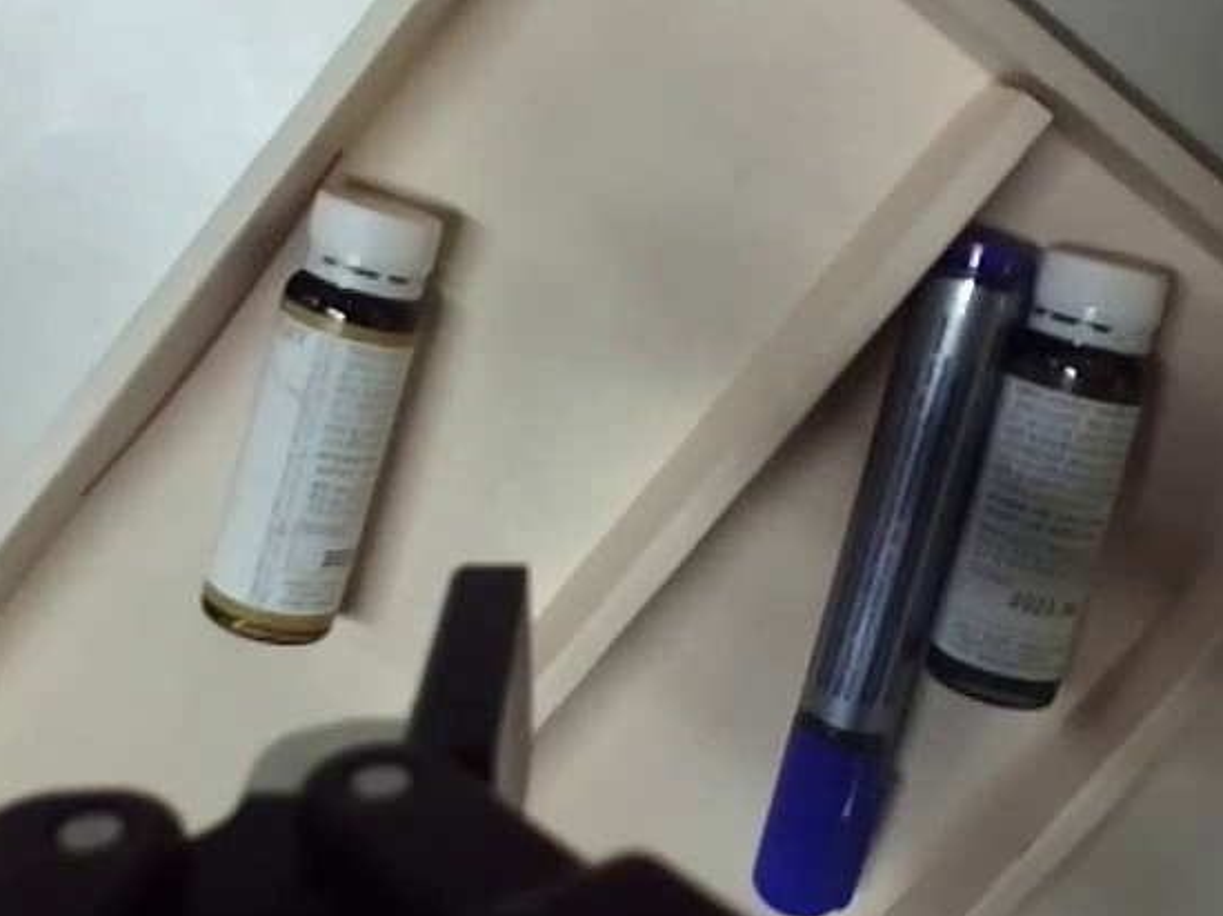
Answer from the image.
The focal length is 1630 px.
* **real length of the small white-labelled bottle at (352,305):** 79 mm
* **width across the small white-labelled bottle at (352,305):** 23 mm
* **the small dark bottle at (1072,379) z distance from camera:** 271 mm
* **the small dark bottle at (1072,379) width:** 23 mm
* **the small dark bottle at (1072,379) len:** 79 mm
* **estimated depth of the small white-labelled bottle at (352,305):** 270 mm
